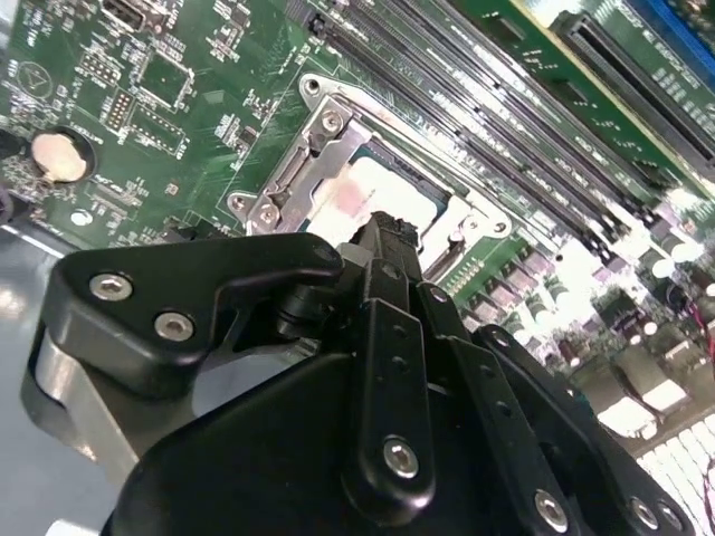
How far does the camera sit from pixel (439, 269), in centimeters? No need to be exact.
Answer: about 19 centimeters
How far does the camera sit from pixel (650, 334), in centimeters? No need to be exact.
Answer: about 20 centimeters
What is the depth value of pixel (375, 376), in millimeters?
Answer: about 76 millimeters
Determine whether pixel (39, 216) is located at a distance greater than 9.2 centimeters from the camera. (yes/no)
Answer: yes
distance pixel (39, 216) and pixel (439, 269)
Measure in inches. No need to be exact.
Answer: about 7 inches
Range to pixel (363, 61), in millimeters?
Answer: about 154 millimeters
